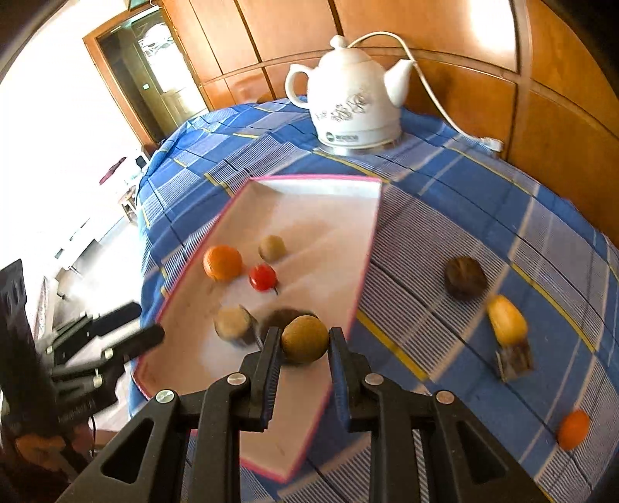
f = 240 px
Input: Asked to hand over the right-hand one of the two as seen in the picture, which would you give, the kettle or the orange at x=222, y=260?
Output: The kettle
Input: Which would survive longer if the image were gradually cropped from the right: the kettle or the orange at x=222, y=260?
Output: The orange
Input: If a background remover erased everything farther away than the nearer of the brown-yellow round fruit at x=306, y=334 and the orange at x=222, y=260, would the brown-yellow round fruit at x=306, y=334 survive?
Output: Yes
